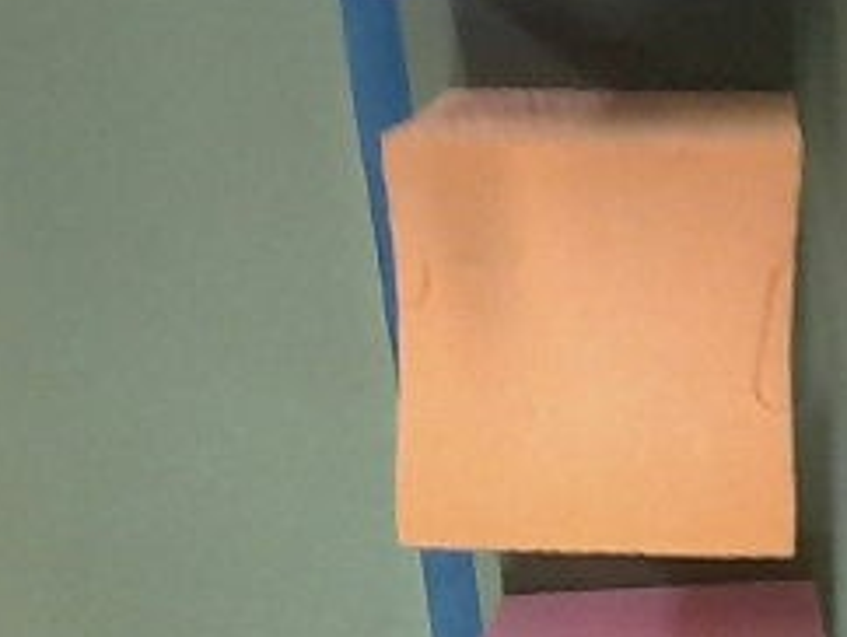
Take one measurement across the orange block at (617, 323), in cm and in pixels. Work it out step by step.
Real size ≈ 5.5 cm
Opposite edges: (400, 323), (789, 323)
Size in the image = 789 - 400 = 389 px
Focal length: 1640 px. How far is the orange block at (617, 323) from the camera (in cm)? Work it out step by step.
Depth = focal length · real size / size in the image = 1640 · 5.5 / 389 = 23.2 cm
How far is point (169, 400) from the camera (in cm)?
30.0
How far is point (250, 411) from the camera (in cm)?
30.0
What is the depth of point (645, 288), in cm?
23.1
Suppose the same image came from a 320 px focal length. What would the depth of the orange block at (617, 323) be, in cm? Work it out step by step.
Depth = focal length · real size / size in the image = 320 · 5.5 / 389 = 4.5 cm
